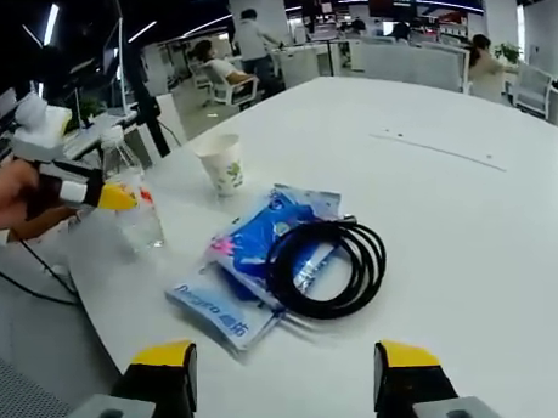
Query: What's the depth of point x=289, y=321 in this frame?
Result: approximately 22.0 centimeters
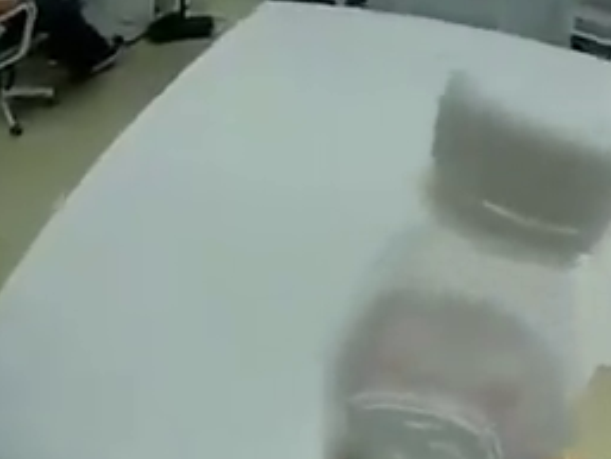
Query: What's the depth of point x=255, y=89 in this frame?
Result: approximately 51.0 centimeters
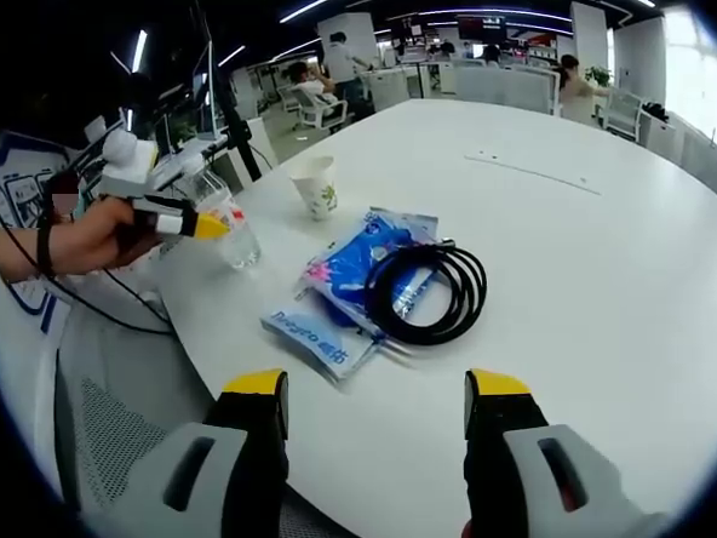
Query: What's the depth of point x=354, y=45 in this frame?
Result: approximately 268.1 centimeters
